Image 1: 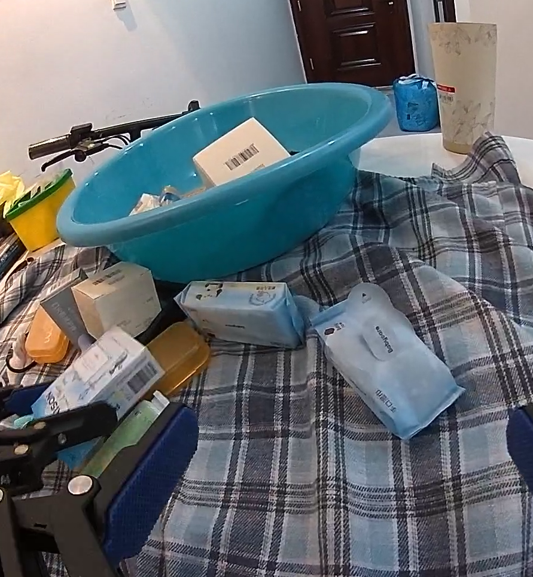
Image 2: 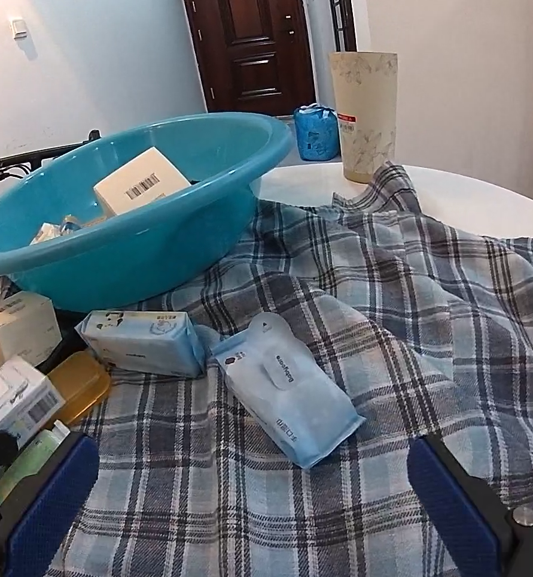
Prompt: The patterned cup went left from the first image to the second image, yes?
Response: yes

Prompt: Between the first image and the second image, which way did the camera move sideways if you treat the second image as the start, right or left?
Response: left

